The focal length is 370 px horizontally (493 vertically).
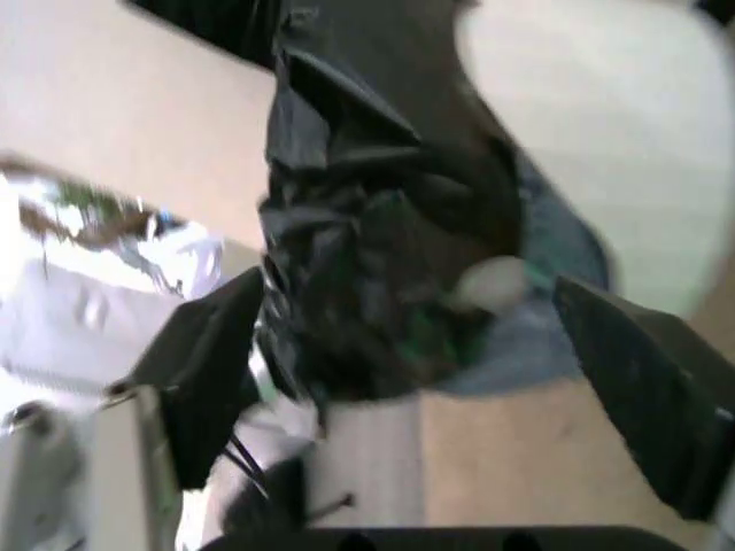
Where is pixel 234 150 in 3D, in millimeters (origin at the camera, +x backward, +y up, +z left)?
(-641, 162, 221)

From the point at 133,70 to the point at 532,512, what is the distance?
767mm

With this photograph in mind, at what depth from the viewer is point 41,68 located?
1.790 feet

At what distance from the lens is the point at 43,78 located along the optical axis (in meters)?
0.56

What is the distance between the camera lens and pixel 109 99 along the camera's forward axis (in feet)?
1.89

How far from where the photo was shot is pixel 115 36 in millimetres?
507

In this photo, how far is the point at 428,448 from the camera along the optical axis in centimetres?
81.3

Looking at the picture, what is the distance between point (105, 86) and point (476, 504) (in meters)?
0.79

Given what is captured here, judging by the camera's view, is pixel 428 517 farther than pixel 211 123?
Yes

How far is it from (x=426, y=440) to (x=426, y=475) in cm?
5.6

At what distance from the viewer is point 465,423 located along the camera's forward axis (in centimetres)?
72.4

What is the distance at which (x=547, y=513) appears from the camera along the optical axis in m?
0.53

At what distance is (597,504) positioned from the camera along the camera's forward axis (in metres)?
0.47

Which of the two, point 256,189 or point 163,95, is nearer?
point 163,95

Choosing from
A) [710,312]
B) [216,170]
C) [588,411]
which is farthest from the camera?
[216,170]

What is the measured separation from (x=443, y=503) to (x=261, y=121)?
0.63 m

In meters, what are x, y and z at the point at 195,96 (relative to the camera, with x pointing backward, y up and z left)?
(-0.569, 0.207, 0.257)
